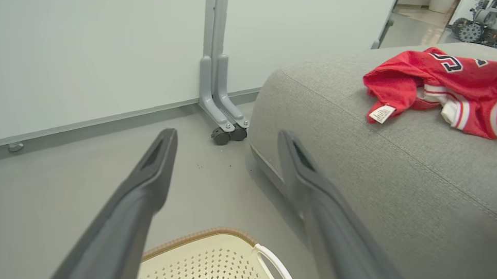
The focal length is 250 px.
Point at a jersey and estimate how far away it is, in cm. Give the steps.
Position in the image: (491, 94)
Edge pixels: (452, 127), (462, 58)
Apparent span = sqrt((462 - 452)^2 + (127 - 58)^2) = 70 px
True span: about 10.7 cm
Depth = focal length * true span / apparent span = 250 * 10.7 / 70 = 38.2 cm
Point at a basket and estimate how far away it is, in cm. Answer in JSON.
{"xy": [205, 277], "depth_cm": 47.2}
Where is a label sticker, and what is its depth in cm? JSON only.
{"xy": [383, 112], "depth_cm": 38.3}
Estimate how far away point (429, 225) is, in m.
0.327
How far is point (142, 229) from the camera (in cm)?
7.2
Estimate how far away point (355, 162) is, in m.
0.406
